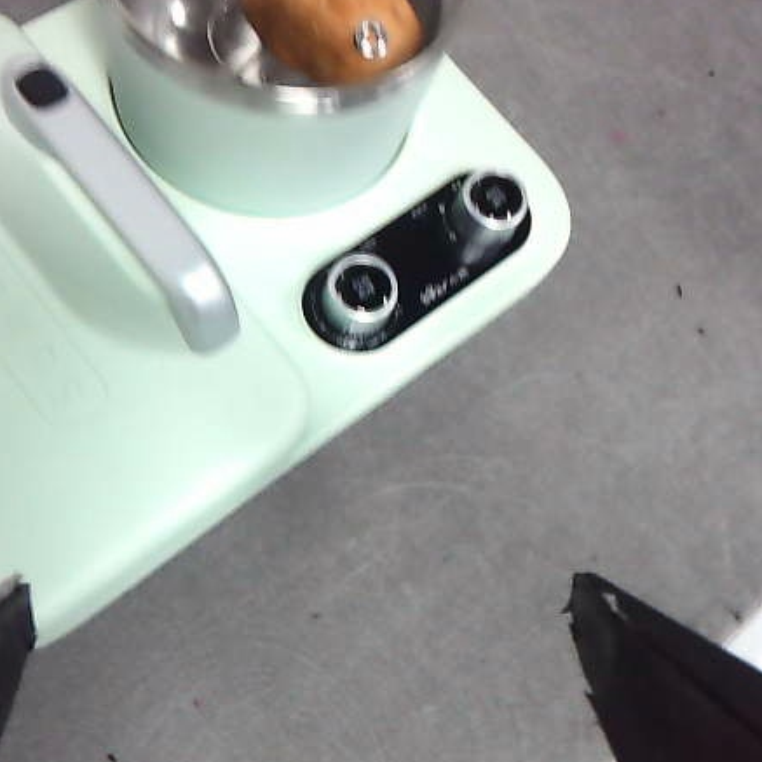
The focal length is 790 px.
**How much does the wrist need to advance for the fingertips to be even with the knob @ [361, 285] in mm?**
250

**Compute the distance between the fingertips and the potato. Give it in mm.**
283

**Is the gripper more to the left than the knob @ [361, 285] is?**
yes

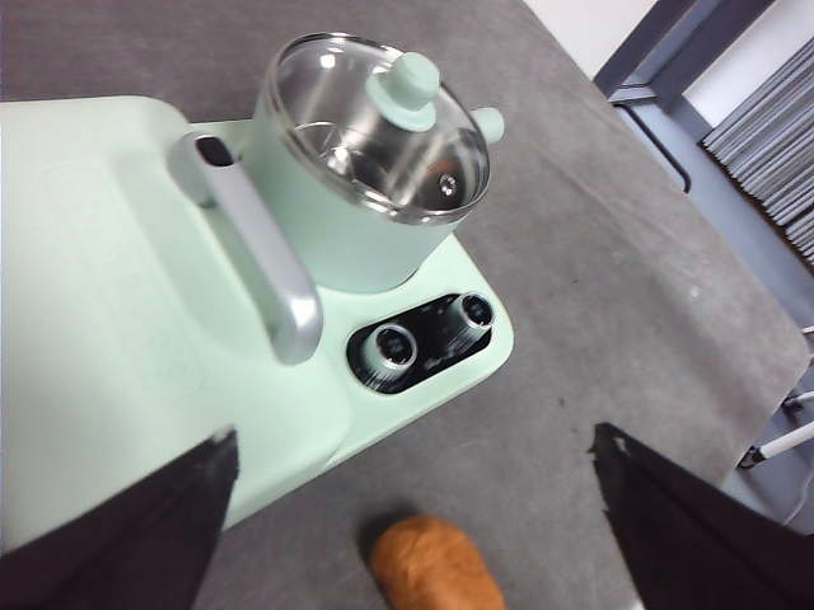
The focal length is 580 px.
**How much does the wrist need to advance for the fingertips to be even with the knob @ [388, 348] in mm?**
229

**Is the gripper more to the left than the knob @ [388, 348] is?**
no

